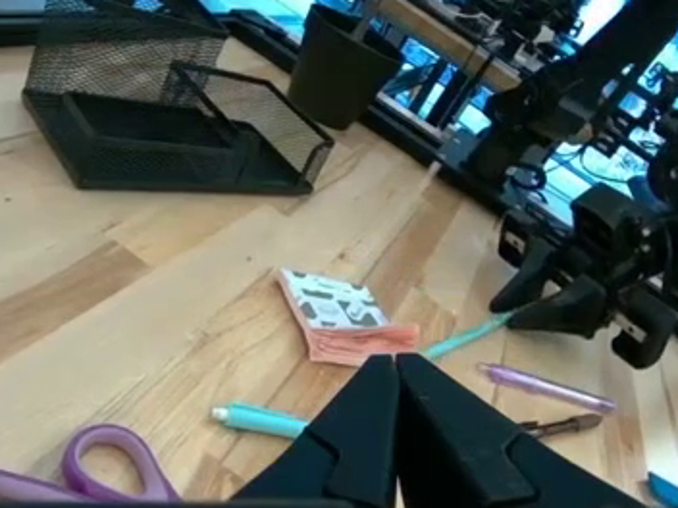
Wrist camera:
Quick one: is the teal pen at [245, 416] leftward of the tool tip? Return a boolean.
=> True
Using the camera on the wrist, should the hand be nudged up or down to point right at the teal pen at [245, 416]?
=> Down.
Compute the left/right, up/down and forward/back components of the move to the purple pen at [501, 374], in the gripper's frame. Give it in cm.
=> 10.7 cm to the right, then 16.9 cm down, then 31.2 cm forward.
